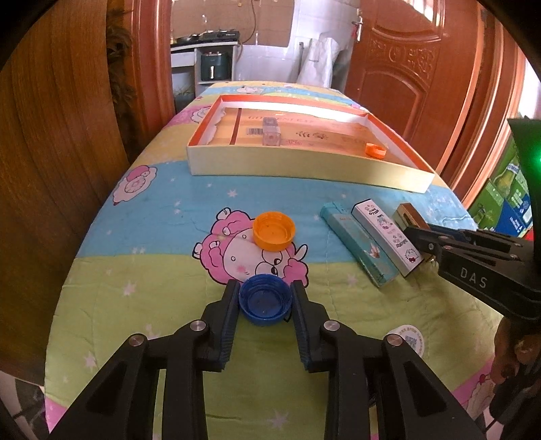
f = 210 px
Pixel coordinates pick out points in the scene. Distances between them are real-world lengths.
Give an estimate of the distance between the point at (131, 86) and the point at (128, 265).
Somewhere around 26.8 cm.

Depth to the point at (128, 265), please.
That's 12.6 cm.

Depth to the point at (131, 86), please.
Looks like 20.0 cm.

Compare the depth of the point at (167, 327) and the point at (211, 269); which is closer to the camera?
It looks like the point at (167, 327) is nearer.

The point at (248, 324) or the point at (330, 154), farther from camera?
The point at (330, 154) is farther.

